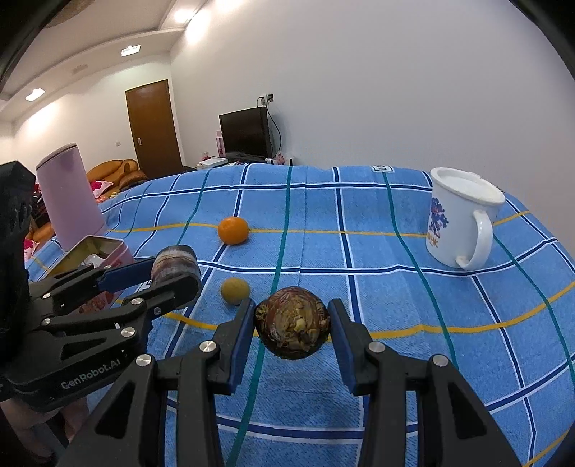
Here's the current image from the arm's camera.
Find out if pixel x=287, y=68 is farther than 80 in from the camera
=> no
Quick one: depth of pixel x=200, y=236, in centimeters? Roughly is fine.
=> approx. 30 cm
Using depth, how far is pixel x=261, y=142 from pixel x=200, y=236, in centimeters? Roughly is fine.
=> approx. 162 cm
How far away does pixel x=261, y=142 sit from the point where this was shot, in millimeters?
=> approx. 1673 mm
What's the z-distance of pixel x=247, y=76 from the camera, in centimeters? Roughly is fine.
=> approx. 157 cm
